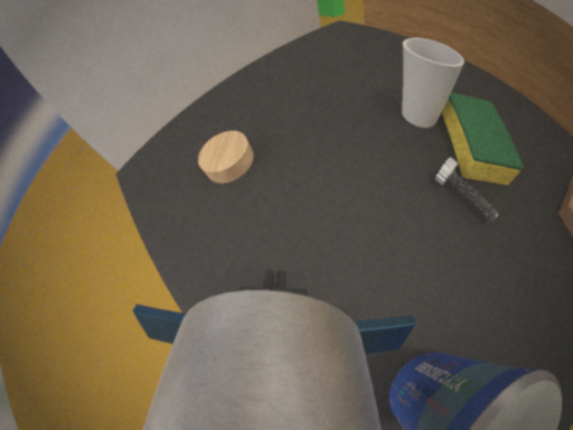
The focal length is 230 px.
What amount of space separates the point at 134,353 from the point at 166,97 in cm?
105.5

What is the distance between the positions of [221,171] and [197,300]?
0.135 m

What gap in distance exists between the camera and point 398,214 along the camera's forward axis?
0.649ft

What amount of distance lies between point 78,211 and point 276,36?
6.203 feet

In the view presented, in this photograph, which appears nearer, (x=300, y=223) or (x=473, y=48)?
(x=300, y=223)

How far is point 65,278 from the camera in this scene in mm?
1051

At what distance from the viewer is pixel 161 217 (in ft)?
0.836

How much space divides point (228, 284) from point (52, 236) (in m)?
2.359

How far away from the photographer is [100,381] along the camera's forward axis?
2.306ft

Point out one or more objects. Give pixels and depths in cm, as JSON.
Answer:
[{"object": "sponge", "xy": [480, 140], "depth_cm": 17.2}, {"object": "bolt", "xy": [478, 199], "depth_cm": 16.7}, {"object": "can", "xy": [459, 381], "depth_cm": 6.7}, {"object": "cylinder", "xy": [226, 157], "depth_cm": 24.3}, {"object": "cup", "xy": [428, 80], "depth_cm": 17.3}]

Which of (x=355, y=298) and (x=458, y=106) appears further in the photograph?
(x=458, y=106)

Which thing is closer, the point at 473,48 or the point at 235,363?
the point at 235,363

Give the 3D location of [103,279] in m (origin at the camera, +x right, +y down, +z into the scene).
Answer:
(-1.030, 0.362, 0.970)

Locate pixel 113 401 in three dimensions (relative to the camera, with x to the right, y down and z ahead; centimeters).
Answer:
(-88.1, 94.9, 64.8)

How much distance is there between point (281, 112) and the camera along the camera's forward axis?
0.291m

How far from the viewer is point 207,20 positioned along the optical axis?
0.324 m

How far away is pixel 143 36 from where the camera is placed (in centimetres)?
26.5

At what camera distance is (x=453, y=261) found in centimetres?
16.6
